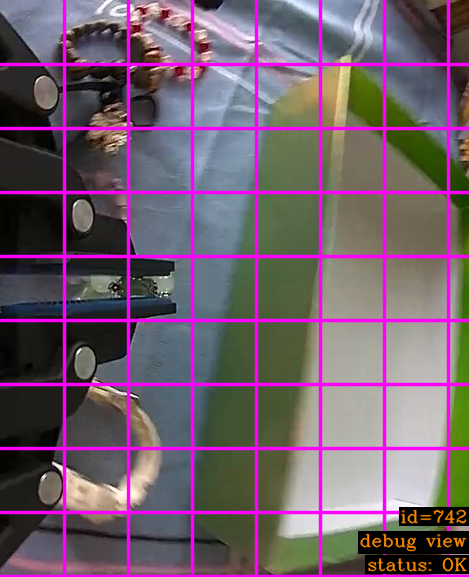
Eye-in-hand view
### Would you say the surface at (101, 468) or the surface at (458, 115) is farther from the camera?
The surface at (458, 115) lies farther out.

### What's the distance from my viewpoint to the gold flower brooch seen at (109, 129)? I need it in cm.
Roughly 17.7 cm.

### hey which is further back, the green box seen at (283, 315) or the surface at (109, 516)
I think the green box seen at (283, 315).

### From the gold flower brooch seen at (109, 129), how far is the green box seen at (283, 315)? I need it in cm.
approx 12.1 cm

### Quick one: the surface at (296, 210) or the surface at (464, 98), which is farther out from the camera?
The surface at (464, 98), it's more distant.

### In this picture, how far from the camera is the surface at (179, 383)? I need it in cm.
It's about 20.5 cm away.

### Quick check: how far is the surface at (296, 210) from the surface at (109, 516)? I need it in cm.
Looks like 16.6 cm.

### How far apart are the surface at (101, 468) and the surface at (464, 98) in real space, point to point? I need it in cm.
Estimated: 59.3 cm.

